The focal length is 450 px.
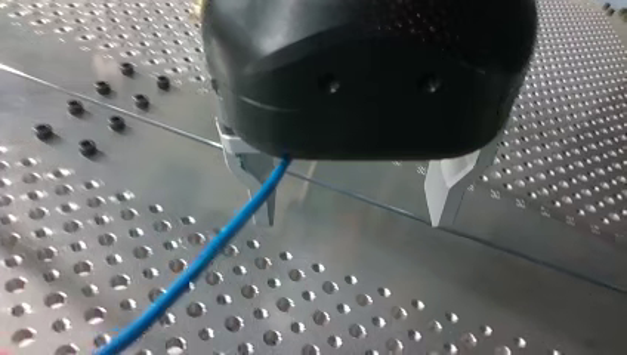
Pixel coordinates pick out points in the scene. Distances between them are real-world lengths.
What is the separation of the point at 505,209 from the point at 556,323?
9.2 cm

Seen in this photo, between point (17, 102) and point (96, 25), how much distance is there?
0.398ft

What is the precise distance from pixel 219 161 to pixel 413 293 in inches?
5.87

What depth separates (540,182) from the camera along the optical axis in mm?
369

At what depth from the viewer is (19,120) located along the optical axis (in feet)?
0.937

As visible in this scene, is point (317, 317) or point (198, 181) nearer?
point (317, 317)

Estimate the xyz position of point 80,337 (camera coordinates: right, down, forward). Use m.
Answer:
(-0.104, 0.066, 0.199)

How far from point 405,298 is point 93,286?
0.163m

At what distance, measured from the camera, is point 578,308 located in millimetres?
280

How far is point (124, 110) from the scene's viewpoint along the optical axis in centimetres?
31.6

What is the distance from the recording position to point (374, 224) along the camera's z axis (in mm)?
292

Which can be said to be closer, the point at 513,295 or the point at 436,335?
the point at 436,335

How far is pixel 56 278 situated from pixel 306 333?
12.3 centimetres

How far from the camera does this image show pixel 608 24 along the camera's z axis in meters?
0.746

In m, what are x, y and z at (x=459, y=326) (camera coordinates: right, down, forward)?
(0.079, 0.077, 0.250)

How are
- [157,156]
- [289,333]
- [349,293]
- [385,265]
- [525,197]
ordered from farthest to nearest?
[525,197] → [157,156] → [385,265] → [349,293] → [289,333]

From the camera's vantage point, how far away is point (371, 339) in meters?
0.231

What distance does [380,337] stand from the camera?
0.233m

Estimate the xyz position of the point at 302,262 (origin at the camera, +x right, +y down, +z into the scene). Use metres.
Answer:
(-0.008, 0.043, 0.256)

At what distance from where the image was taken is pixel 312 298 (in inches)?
9.52

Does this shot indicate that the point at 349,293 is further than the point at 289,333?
Yes

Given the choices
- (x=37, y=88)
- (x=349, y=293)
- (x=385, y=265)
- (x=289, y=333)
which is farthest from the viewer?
(x=37, y=88)
